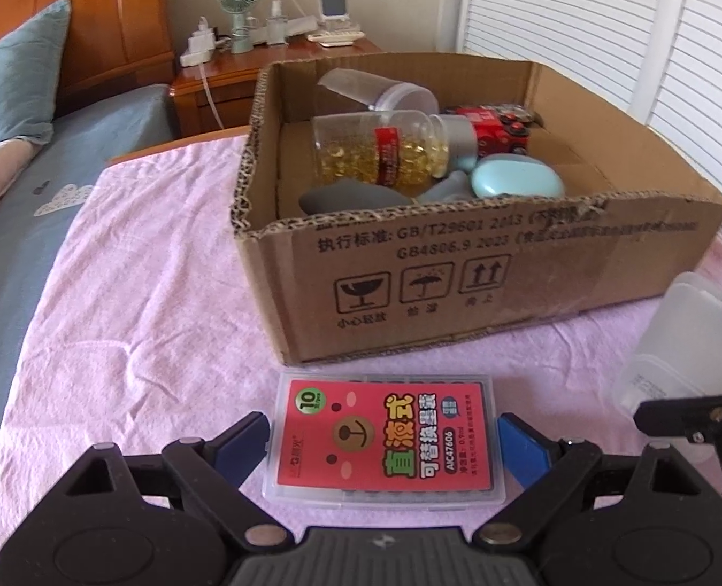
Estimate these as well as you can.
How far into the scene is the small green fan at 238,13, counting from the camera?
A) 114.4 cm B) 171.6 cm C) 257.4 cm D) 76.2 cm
D)
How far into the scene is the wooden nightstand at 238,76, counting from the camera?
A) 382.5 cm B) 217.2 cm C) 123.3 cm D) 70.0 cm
D)
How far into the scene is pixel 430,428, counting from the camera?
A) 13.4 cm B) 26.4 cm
A)
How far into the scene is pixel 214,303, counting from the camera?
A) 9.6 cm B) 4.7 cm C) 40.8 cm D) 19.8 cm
D)
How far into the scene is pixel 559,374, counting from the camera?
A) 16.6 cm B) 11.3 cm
A)
